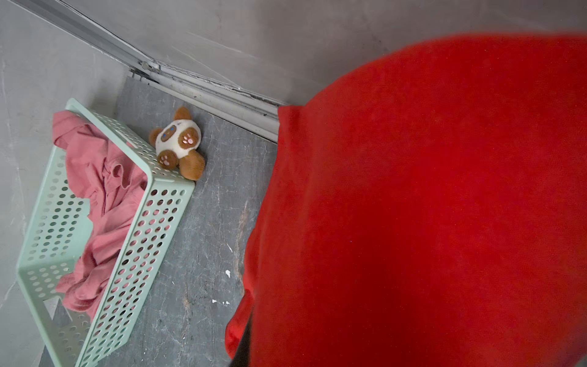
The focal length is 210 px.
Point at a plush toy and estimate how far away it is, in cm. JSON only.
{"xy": [176, 140], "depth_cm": 29.7}
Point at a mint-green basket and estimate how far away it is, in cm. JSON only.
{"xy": [96, 334], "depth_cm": 29.8}
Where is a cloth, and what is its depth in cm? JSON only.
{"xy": [107, 179], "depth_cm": 34.6}
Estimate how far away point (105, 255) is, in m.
0.276
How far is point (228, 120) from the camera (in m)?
0.318
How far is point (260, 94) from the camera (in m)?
0.312
